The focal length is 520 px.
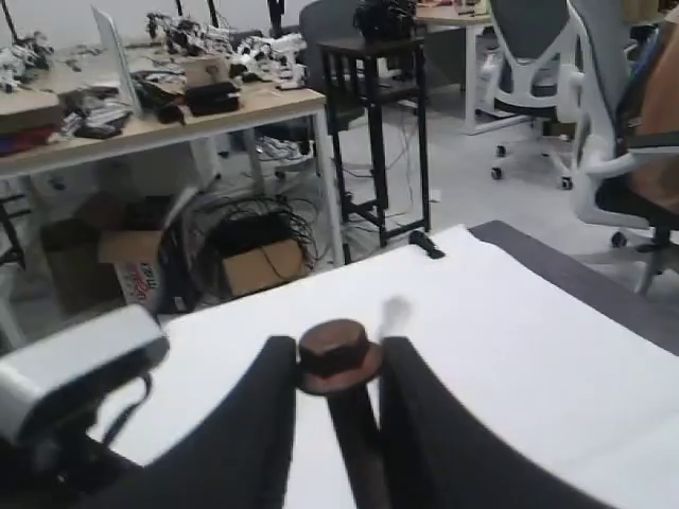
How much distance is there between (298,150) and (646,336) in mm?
2845

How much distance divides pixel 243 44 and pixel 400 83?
679 mm

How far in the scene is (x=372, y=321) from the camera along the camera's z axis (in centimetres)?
66.0

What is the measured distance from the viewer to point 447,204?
2.73 m

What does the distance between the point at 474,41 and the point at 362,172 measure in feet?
3.96

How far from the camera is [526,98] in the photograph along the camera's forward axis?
8.816 ft

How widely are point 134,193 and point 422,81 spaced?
1399 millimetres

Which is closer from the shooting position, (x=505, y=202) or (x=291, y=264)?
(x=291, y=264)

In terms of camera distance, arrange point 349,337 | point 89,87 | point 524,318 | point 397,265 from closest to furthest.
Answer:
point 349,337 → point 524,318 → point 397,265 → point 89,87

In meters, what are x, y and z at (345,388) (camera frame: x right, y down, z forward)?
(0.001, 0.032, 0.105)

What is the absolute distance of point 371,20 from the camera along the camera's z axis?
2.06 metres

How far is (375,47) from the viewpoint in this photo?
6.579 feet

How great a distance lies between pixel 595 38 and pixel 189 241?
5.119 feet

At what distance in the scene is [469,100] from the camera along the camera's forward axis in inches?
141.50

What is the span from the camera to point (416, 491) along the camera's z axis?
3.14 inches

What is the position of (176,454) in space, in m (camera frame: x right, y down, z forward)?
(-0.022, 0.031, 0.072)

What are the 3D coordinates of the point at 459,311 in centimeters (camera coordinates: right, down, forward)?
(15.1, 10.2, 66.1)

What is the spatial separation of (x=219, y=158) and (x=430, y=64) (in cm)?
201.6

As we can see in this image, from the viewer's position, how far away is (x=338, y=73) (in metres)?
2.22

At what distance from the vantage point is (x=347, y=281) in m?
0.75

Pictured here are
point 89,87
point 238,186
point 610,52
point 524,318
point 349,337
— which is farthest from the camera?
point 238,186

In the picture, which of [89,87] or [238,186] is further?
[238,186]

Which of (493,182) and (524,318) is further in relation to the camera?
(493,182)
